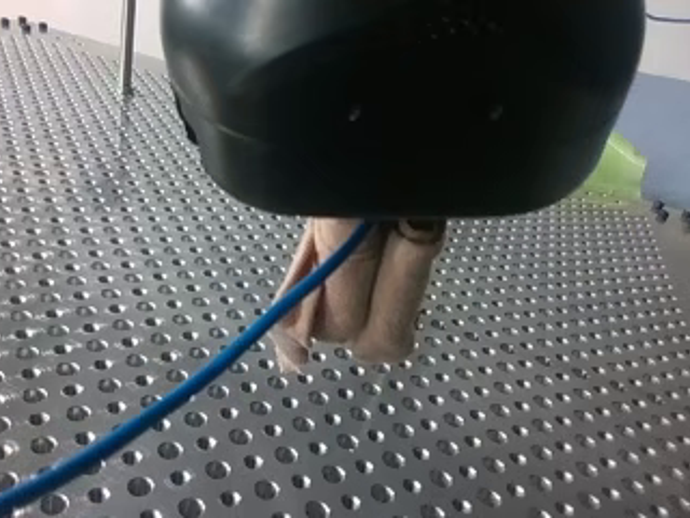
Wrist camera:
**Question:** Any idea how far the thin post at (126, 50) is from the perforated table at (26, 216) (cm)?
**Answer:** About 30.1cm, straight-line.

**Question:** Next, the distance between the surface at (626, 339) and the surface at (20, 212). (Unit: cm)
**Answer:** ~37.6cm

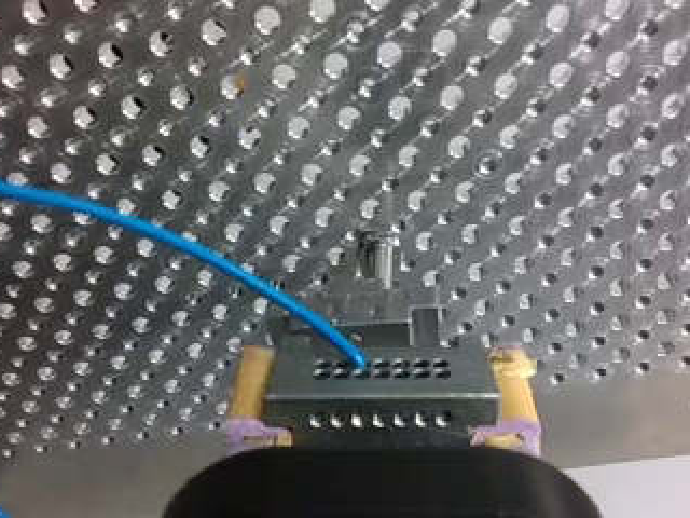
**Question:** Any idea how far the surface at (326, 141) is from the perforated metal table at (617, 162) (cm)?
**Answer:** About 11.6cm, straight-line.

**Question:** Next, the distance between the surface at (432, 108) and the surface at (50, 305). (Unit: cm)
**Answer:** ~19.9cm

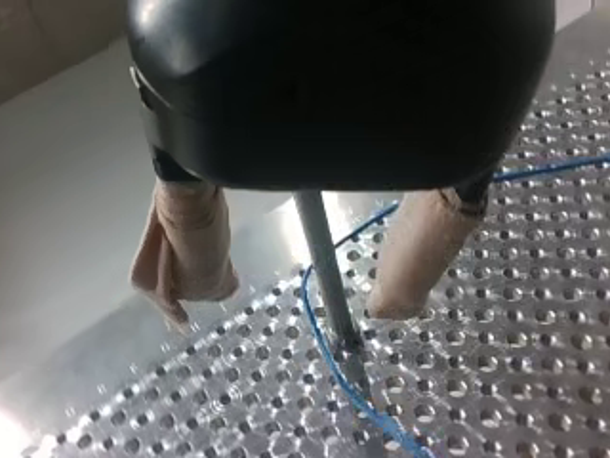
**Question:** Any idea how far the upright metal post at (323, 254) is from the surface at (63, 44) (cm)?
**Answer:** About 234.0cm, straight-line.

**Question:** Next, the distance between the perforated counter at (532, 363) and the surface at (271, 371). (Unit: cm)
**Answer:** ~12.7cm

